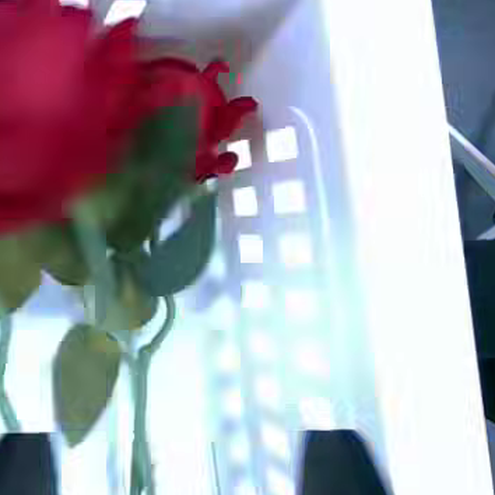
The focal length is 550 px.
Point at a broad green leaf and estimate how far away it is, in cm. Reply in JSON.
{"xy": [85, 371], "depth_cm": 27.4}
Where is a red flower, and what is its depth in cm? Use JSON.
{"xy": [18, 112], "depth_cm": 15.5}
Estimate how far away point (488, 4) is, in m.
1.459
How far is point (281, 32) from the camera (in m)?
0.243
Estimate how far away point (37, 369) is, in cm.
27.3
